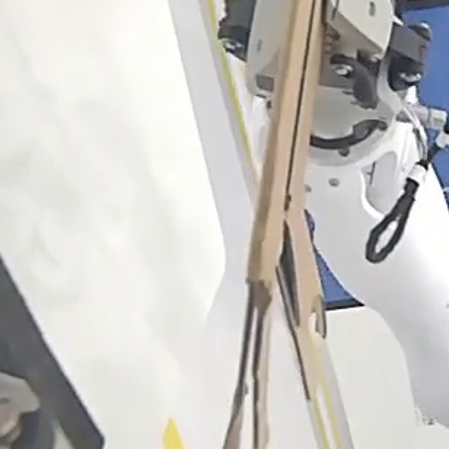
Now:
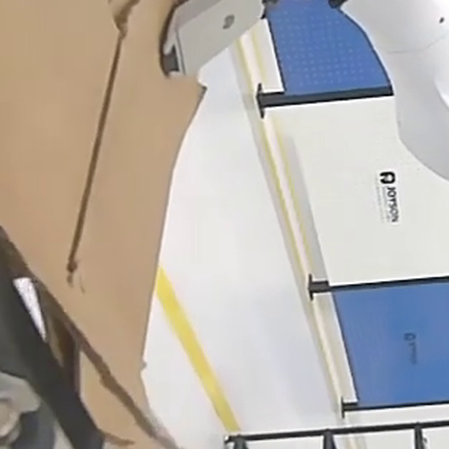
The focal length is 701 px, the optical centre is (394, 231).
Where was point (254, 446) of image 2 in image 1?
out of view
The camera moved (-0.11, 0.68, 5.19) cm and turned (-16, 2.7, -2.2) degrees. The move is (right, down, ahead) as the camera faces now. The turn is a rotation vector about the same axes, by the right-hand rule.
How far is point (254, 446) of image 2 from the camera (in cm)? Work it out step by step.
Match in image 1: out of view, so can't triangulate
Depth by eye ≈ 295.7 cm
